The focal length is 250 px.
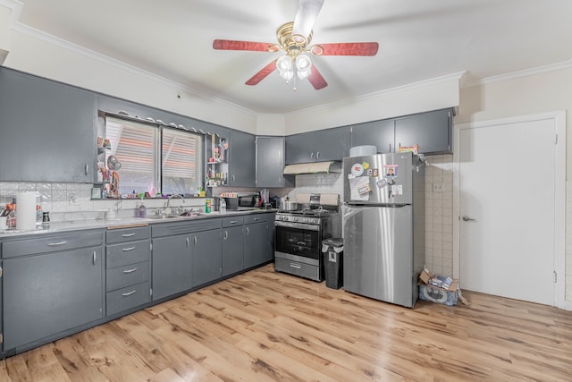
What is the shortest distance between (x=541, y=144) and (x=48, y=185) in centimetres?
530

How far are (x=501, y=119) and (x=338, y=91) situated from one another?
2029 mm

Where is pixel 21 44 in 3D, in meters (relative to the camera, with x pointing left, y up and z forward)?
(2.34, 1.30, 2.22)

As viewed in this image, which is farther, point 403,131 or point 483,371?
point 403,131

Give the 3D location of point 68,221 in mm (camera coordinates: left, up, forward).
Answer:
(2230, -311, 2564)

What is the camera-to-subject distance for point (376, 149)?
351cm

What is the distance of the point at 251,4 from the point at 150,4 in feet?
2.60

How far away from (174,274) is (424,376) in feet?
8.48

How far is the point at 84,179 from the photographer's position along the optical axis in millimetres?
2529

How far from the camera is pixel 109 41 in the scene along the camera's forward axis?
244cm

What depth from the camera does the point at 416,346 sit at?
6.82 ft

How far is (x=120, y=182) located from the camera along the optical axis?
3102 mm

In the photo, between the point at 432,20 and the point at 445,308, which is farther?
the point at 445,308

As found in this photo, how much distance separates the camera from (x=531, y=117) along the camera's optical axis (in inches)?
114

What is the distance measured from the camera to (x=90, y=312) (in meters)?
2.28

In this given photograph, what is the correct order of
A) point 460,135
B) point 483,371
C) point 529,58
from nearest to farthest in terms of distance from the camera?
point 483,371 → point 529,58 → point 460,135

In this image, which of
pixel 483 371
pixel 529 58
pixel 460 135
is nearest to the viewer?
pixel 483 371

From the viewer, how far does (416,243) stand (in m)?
2.90

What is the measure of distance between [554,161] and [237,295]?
3.95 metres

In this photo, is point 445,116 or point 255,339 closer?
point 255,339

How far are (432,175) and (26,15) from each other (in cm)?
454

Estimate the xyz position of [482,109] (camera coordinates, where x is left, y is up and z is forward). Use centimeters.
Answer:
(-248, 103, 316)

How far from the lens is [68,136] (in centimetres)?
244
